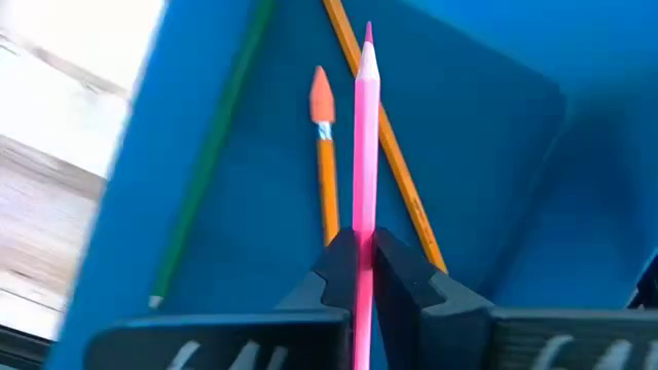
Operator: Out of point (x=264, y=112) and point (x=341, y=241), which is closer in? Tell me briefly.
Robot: The nearer to the camera, of point (x=264, y=112) and point (x=341, y=241), is point (x=341, y=241).
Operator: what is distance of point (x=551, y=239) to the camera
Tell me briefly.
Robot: The range from the camera to point (x=551, y=239) is 17.4 cm.
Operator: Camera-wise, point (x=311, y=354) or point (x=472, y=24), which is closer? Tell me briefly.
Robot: Measured from the camera, the closer of point (x=311, y=354) and point (x=472, y=24) is point (x=311, y=354).
